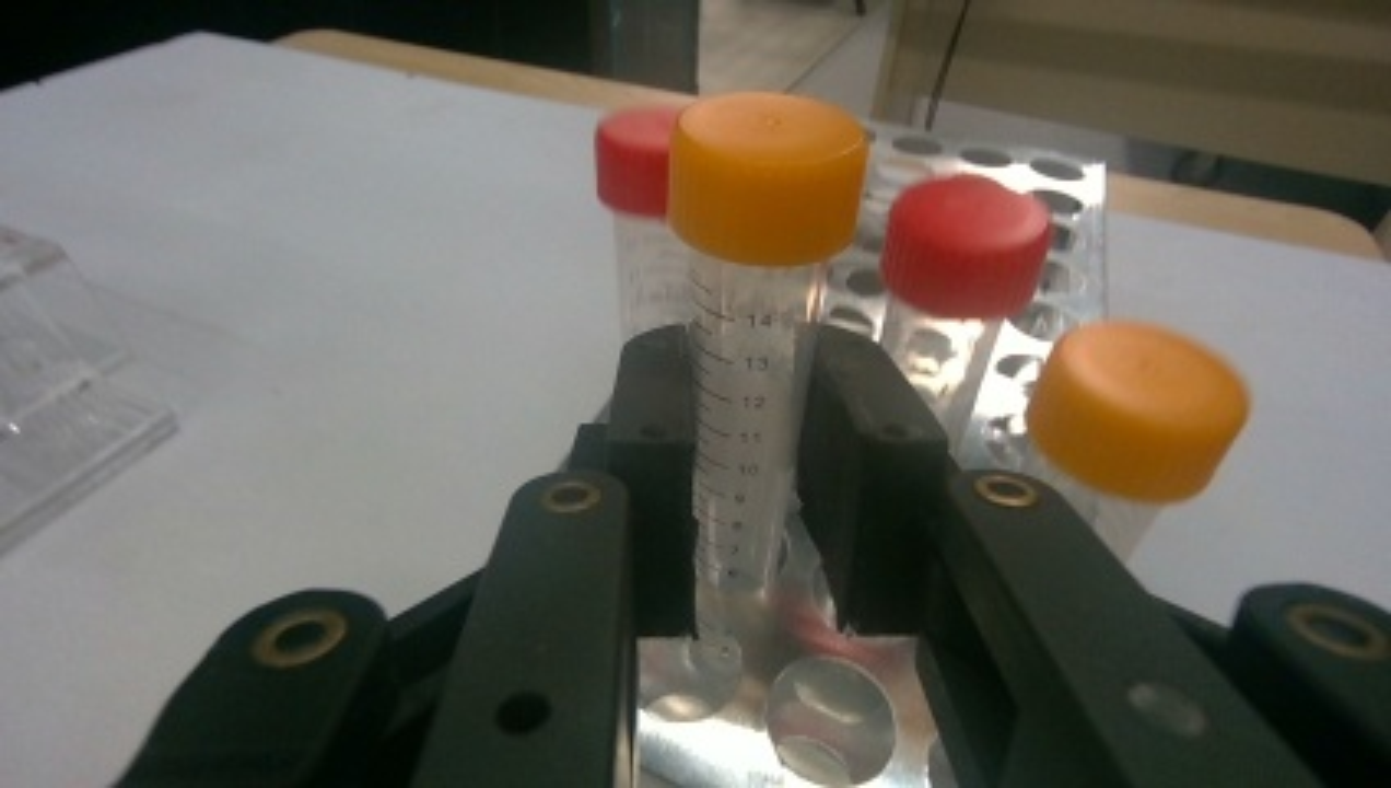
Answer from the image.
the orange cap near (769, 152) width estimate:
17 millimetres
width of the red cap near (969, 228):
20 millimetres
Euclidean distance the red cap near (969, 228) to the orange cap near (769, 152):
42 millimetres
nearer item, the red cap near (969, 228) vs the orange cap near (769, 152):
the orange cap
